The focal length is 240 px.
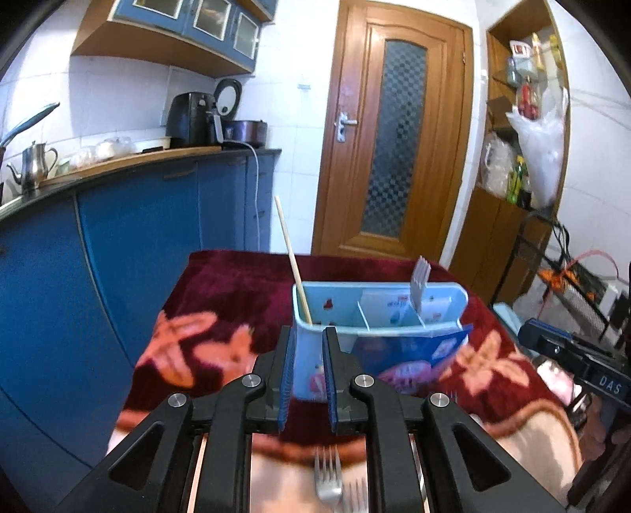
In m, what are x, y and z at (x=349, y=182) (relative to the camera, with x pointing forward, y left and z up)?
(1.373, -0.232, 0.518)

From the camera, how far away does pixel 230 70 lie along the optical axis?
1.049 metres

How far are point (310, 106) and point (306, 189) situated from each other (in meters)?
0.533

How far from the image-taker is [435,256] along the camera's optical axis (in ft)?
4.783

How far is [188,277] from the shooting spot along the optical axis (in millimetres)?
394

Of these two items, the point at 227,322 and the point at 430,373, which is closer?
the point at 430,373

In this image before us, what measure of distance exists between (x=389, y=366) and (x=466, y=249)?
49.12 inches

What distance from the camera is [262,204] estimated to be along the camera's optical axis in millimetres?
1388

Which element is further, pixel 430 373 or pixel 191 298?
pixel 191 298

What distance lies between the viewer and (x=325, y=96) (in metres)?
1.169

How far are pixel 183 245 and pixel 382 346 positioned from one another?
0.770 m

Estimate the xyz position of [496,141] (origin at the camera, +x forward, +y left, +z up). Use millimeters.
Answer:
(842, -952, 661)

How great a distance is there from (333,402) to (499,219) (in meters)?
1.152

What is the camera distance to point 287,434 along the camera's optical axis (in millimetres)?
188

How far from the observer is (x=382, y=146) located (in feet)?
4.061

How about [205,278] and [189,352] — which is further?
[205,278]

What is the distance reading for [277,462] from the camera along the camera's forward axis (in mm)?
162

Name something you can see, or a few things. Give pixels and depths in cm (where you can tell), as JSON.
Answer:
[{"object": "blue printed packet", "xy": [414, 355], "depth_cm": 19.0}, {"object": "kettle", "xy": [33, 163]}, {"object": "fork", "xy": [327, 474], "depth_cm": 15.4}, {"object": "wooden chopstick", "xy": [294, 268]}, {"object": "light blue utensil holder", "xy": [378, 311], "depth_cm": 24.8}, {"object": "wooden door", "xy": [394, 130], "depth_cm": 117.9}]
